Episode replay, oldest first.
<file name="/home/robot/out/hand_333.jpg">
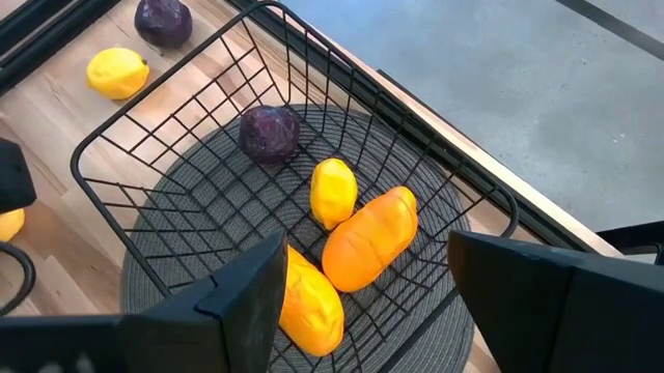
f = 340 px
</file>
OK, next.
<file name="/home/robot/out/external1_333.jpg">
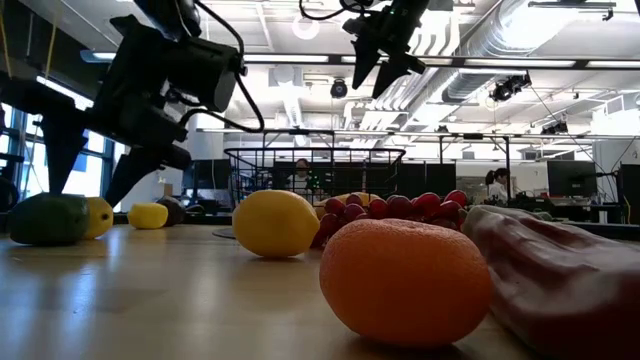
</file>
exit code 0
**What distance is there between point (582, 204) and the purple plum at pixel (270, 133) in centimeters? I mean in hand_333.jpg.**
129.8cm

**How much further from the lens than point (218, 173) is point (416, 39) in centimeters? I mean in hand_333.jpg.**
107.0cm

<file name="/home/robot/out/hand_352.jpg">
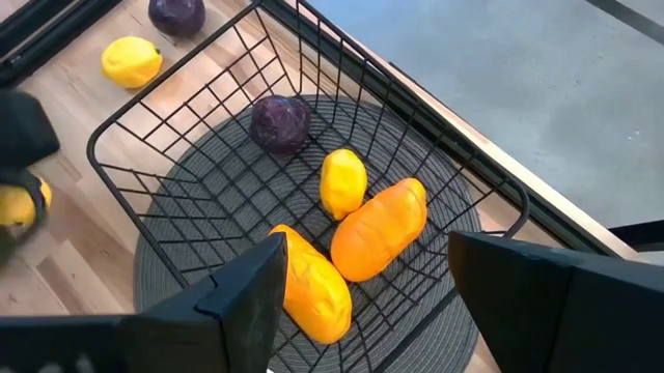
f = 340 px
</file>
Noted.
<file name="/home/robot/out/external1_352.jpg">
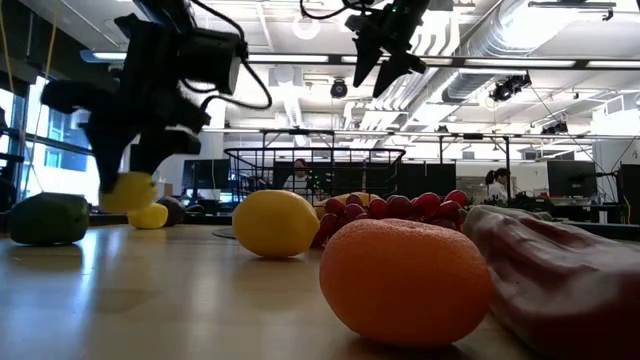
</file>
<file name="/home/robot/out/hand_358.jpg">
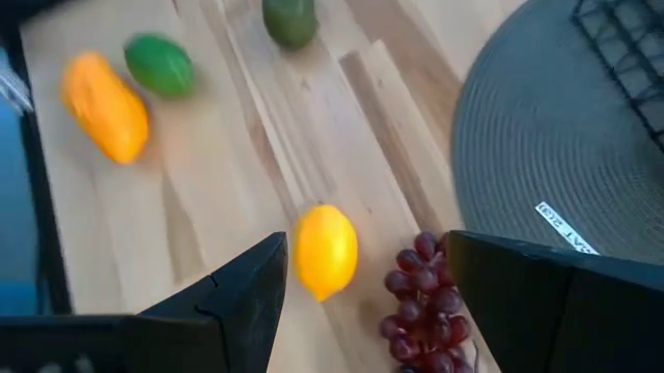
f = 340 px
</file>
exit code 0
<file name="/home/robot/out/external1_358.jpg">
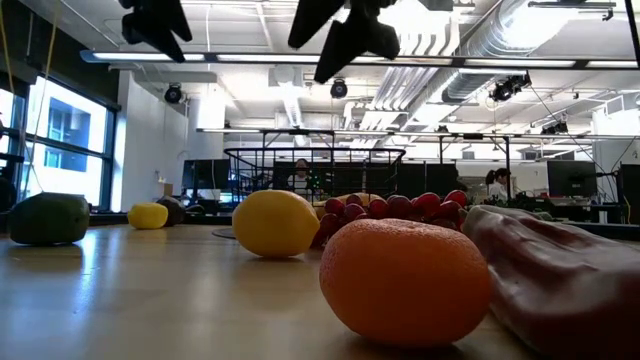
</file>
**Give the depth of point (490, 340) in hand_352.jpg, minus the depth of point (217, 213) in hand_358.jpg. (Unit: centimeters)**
-21.8cm

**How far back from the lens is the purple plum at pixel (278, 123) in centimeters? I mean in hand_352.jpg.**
34.2cm

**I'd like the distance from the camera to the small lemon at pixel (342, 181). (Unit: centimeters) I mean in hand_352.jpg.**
32.3cm

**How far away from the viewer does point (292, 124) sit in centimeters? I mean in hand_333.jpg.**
35.2cm

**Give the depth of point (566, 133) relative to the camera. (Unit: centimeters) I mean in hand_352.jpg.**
126.7cm

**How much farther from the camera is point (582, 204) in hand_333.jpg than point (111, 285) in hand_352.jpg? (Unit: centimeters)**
84.8cm

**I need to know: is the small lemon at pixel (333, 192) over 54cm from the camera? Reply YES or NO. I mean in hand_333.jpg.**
NO

